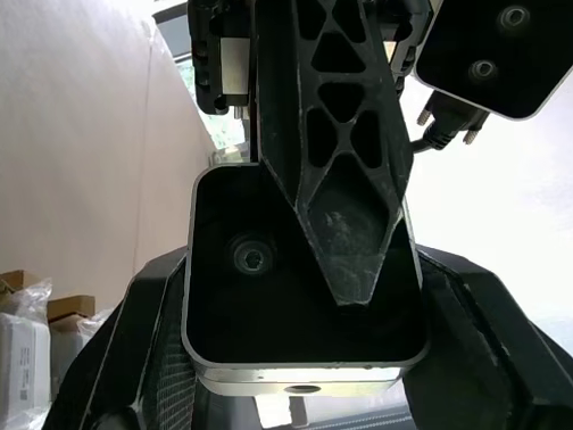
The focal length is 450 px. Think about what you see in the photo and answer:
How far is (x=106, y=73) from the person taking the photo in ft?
1.290

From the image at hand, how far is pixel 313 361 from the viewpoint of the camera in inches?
2.91

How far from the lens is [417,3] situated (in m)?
0.110

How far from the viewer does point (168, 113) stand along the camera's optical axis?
550 mm

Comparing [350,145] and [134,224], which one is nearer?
[350,145]

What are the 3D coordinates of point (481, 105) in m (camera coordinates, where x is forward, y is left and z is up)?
(0.150, -0.063, 0.035)

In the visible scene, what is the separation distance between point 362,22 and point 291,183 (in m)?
0.035

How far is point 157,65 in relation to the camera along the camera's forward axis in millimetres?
562

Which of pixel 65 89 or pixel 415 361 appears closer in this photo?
pixel 415 361

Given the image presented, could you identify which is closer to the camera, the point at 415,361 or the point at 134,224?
the point at 415,361

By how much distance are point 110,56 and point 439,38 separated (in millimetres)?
359

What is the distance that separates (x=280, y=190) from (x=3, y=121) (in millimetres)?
222

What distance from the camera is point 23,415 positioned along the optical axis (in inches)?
5.54

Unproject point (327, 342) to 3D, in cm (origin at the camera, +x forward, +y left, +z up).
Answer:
(7.5, -0.7, -2.2)

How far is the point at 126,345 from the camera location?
0.205 feet

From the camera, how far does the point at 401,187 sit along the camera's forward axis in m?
0.079

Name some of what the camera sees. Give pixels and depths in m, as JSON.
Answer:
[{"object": "round lens", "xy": [250, 255], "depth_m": 0.083}]
